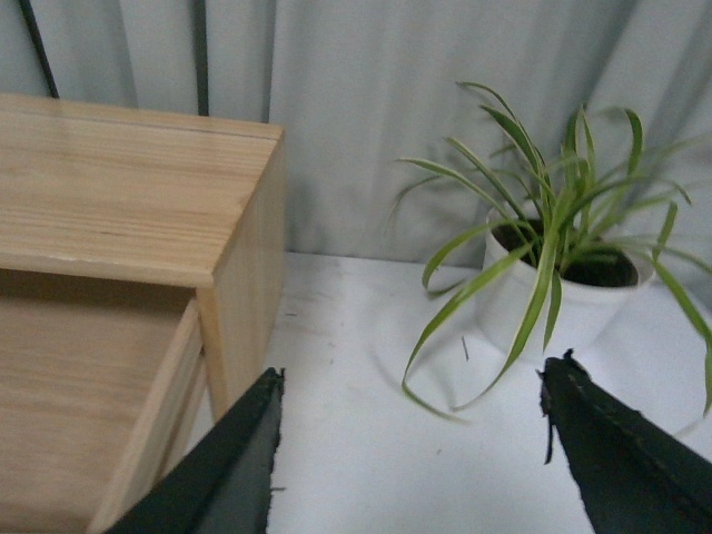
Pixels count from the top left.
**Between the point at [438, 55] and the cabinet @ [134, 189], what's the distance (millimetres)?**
324

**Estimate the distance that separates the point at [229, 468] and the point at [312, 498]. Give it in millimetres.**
331

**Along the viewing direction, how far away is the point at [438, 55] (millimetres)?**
452

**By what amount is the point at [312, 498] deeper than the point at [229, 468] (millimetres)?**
292

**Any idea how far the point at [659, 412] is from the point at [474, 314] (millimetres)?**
220

